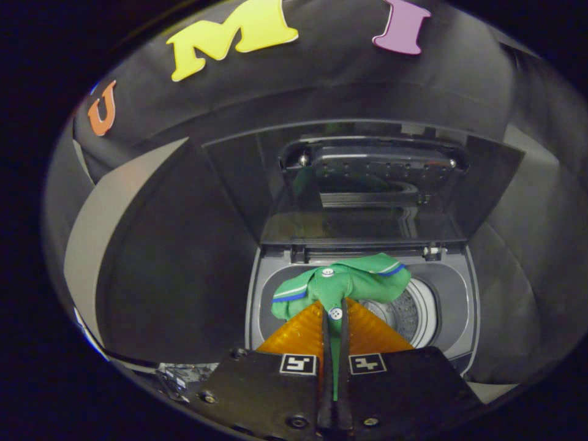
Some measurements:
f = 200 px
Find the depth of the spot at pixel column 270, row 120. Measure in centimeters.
50.6 centimeters
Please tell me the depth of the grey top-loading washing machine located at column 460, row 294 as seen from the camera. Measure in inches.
8.2 inches
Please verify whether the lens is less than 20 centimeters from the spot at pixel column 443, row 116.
no
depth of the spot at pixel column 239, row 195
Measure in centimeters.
24.3 centimeters
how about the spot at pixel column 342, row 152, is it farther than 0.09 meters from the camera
yes
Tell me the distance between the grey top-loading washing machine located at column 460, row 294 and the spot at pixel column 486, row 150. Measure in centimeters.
25.6 centimeters
